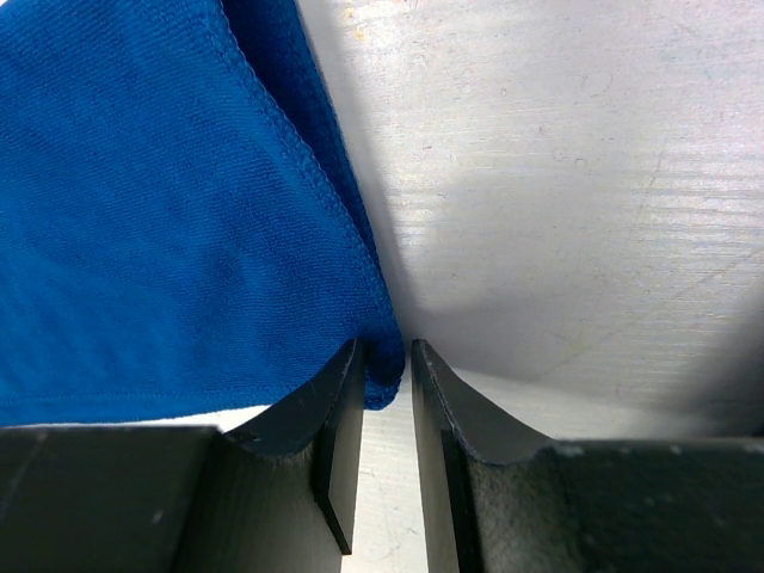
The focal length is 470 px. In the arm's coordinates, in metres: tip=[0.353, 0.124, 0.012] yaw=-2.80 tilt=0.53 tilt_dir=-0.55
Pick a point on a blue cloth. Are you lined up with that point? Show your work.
Blue cloth: at (189, 265)
Where the gripper would land: (387, 350)
Offset right in the picture ≈ -0.072 m
Offset up in the picture ≈ 0.019 m
Picture right, in the arm's axes = (cos(yaw), sin(yaw)) = (cos(-2.80), sin(-2.80)) = (-0.942, -0.335)
Picture up, in the arm's axes = (-sin(yaw), cos(yaw)) = (0.335, -0.942)
Move = offset right × picture right + offset up × picture up = -0.072 × (-0.942, -0.335) + 0.019 × (0.335, -0.942) = (0.074, 0.006) m
New position = tip + move = (0.353, 0.124) + (0.074, 0.006) = (0.427, 0.130) m
Distance to move = √(0.074² + 0.006²) = 0.074 m
Lined up (within 0.02 m)? 0.074 ≥ 0.02, so no
